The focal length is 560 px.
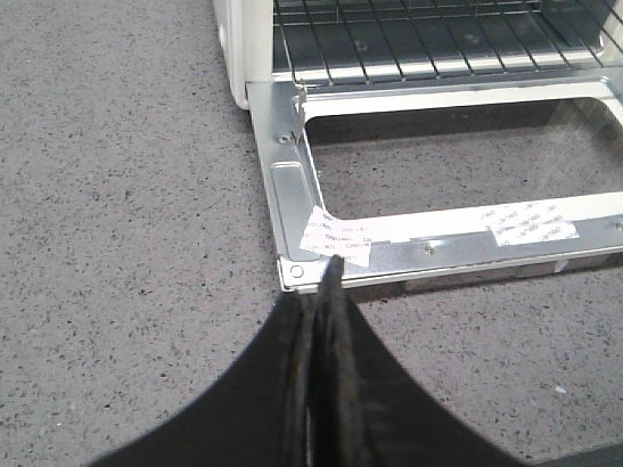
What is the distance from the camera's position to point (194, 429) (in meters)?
0.07

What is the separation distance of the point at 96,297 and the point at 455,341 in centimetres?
19.7

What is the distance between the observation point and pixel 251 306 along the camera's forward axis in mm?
313

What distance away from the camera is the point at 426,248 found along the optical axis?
0.30 meters

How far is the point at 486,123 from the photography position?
424 mm

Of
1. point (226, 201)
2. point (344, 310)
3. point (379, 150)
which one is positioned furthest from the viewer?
point (379, 150)

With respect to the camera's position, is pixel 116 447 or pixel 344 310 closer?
pixel 344 310

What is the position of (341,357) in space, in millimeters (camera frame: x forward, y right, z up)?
(92, 5, -20)

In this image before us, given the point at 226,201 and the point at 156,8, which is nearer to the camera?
the point at 226,201

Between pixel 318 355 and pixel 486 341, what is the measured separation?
221mm

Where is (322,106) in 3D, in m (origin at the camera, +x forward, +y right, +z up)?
(0.366, 0.008, 0.084)

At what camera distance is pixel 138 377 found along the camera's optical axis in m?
0.28

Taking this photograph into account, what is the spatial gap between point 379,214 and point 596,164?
0.565ft

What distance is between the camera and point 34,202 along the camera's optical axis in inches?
13.71

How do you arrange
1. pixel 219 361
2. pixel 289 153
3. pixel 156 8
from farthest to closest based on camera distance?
1. pixel 156 8
2. pixel 289 153
3. pixel 219 361

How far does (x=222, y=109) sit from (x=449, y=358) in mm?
240

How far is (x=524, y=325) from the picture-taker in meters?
0.32

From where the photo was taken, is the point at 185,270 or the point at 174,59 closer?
the point at 185,270

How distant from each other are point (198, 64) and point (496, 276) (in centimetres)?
28.2

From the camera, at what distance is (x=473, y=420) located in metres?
0.28

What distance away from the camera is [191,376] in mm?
286

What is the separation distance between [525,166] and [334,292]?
32.0cm

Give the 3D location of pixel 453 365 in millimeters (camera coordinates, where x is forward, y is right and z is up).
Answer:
(300, 75, -70)
